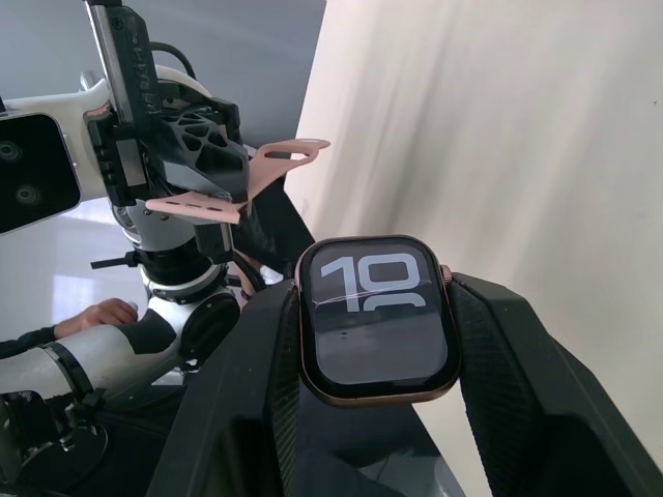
which of point [94, 344] and point [579, 271] does the camera see from farther away
Answer: point [94, 344]
Checking: how far is point [612, 232] from my camera right now (m)? A rough figure will do. Number only.
Answer: 0.14
Are the camera and point [324, 200] separated by more than 0.9 meters? Write 1 for yes and 0 for no.
Answer: 0
Tell me how far it is between point [94, 344] and point [450, 146]. [m] A rough figure will do. Number only.
Answer: 0.29
What's the spatial distance between point [324, 200] and point [558, 217] (m)? A rough figure will do. Number only.
Answer: 0.32
Tell me the distance from the camera to point [355, 392]. [m] A rough figure will do. Number only.
Answer: 0.08
How far into the scene is point [450, 146], counting from the camera (m)? A rough figure will do. Number only.
Answer: 0.24
Find the distance between point [558, 217] and the camera. [m] A rough figure will do. Number only.
Answer: 0.16
